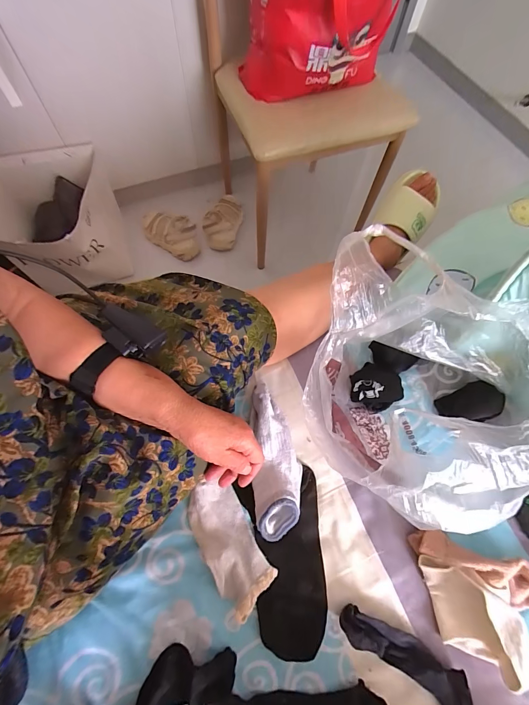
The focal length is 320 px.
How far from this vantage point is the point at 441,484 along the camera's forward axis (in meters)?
0.317

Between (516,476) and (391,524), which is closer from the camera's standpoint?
(516,476)

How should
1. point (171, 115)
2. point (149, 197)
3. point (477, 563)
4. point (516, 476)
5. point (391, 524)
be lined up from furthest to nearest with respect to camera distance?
1. point (149, 197)
2. point (171, 115)
3. point (391, 524)
4. point (477, 563)
5. point (516, 476)

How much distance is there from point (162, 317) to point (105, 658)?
0.385m

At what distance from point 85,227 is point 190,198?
546 millimetres

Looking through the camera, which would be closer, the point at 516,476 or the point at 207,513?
the point at 516,476

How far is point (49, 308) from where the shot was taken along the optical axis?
323 mm

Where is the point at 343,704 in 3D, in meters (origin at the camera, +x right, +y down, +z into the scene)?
(0.083, 0.370, 0.333)

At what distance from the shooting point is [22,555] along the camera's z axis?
0.616 feet

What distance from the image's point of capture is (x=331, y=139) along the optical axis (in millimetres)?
782

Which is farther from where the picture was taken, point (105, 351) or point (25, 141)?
point (25, 141)

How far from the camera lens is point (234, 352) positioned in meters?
0.393

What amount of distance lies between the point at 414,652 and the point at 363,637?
6.3 centimetres

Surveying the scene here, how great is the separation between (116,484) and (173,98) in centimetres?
118.7

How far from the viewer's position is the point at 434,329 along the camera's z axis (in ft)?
1.391

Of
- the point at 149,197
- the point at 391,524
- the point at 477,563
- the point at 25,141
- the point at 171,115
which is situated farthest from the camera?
the point at 149,197

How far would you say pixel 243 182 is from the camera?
4.081 ft

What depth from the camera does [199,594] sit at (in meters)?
0.373

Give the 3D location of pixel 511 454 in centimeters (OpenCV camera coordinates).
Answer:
(24.0, 9.9, 30.7)

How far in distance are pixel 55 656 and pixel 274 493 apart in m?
0.287

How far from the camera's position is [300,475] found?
1.360 feet

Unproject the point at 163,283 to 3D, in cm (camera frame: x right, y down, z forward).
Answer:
(-16.1, -11.1, 50.6)

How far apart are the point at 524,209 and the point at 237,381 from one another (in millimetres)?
516
